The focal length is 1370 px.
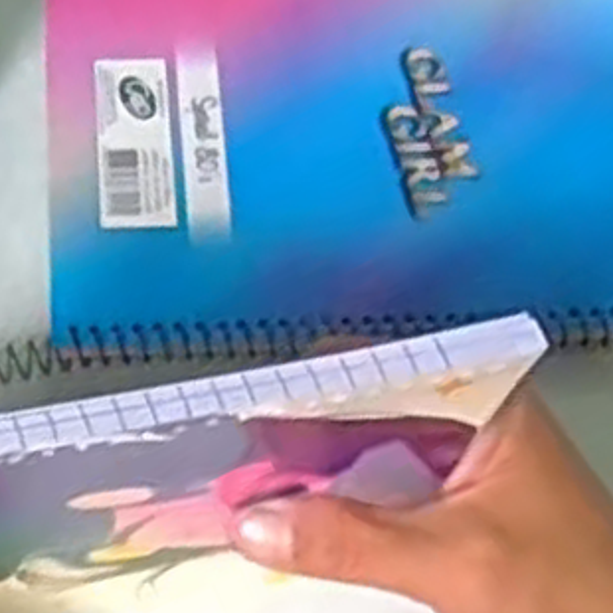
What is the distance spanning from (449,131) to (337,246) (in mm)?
57

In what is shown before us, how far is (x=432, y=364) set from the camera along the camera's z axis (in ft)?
0.874

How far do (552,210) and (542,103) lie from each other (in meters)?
0.041

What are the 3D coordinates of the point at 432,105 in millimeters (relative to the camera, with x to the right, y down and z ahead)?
(41, -65, 454)

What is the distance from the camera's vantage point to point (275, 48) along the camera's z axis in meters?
0.458

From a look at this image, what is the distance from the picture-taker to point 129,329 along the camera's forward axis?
0.407 metres

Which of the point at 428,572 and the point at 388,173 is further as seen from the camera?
the point at 388,173

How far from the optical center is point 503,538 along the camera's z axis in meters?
0.317

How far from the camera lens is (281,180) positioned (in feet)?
1.432

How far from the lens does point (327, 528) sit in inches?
12.56

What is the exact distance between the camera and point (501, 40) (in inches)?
18.43

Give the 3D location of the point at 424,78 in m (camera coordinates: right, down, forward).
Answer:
(0.038, -0.075, 0.458)

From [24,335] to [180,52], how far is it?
0.110 metres

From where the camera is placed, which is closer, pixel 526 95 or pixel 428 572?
pixel 428 572

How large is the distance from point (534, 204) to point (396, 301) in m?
0.056

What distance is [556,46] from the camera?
18.46 inches

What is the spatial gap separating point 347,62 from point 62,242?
0.115 meters

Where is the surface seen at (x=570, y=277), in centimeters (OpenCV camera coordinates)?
(8.0, -0.9, 42.9)

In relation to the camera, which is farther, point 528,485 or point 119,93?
point 119,93

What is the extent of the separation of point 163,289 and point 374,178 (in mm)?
78

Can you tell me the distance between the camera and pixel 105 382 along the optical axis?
403 mm
